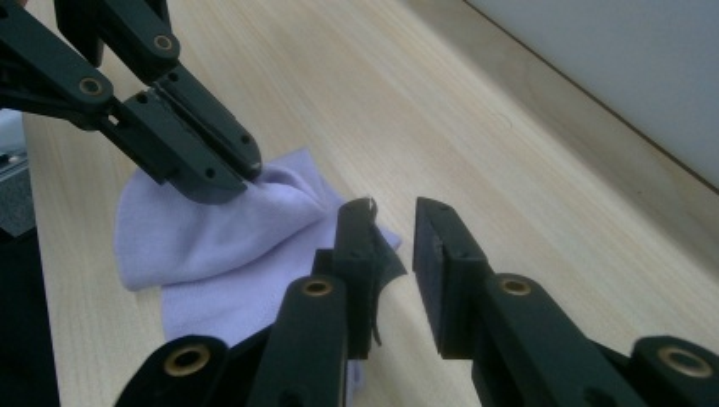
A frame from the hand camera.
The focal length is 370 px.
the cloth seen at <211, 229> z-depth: 5.5 inches
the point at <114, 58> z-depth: 9.3 inches
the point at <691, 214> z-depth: 5.8 inches
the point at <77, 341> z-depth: 5.9 inches
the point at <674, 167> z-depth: 6.2 inches
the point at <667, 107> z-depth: 5.6 inches
